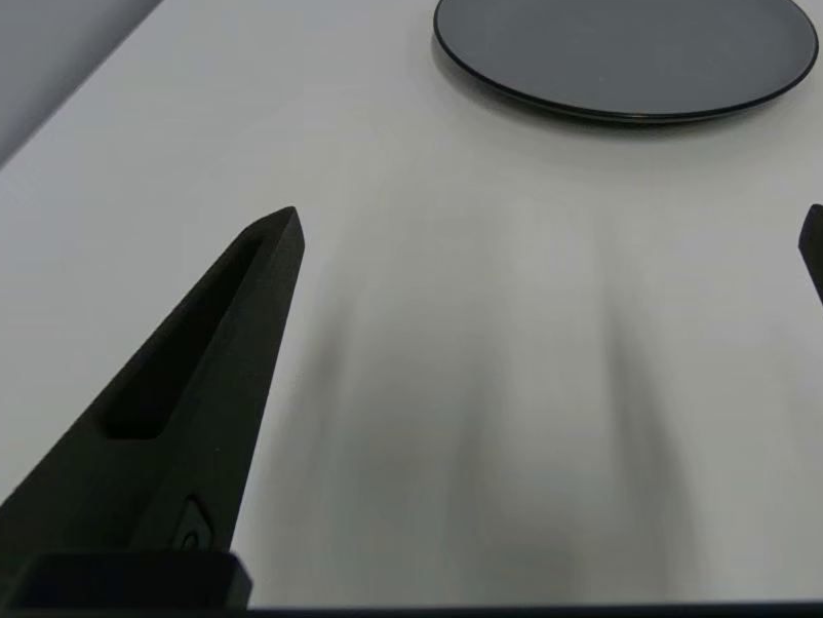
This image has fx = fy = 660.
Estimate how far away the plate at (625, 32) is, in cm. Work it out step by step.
Real size ≈ 22.4 cm
Edge pixels: (433, 16), (817, 55)
Size in pixels = √((817 − 433)² + (55 − 16)²) = 386 px
Depth = focal length × real size ÷ size in pixels = 660 × 22.4 ÷ 386 = 38.3 cm
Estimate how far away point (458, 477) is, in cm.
20.2
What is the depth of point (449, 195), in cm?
30.2
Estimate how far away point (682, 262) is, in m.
0.27
